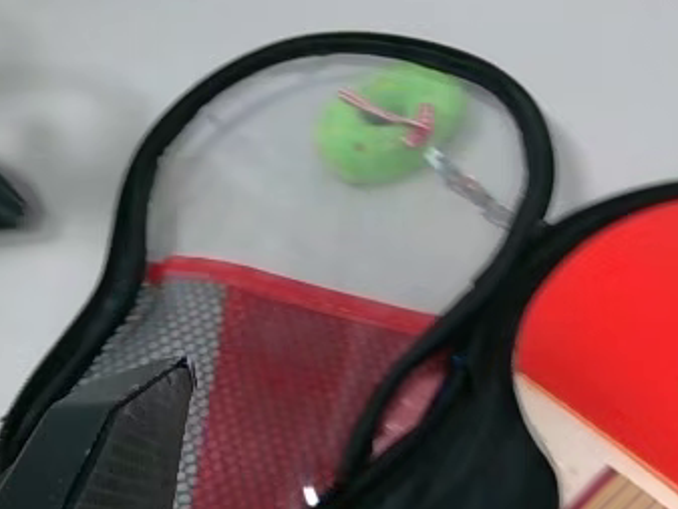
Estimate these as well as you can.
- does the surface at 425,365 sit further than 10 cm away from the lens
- Yep
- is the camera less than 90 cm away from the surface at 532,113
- Yep
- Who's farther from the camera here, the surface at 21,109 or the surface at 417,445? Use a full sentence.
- Of the surface at 21,109 and the surface at 417,445, the more remote from the camera is the surface at 21,109.
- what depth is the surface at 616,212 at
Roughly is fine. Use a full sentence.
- The surface at 616,212 is at a depth of 32 cm.
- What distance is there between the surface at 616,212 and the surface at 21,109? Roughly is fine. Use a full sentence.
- The estimated distance from the surface at 21,109 to the surface at 616,212 is 28 cm.
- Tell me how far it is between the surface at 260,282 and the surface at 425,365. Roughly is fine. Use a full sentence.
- In the real scene, the surface at 260,282 and the surface at 425,365 are separated by 7 cm, point to point.
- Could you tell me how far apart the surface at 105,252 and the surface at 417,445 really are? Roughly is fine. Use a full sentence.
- The real-world distance between the surface at 105,252 and the surface at 417,445 is approximately 15 cm.
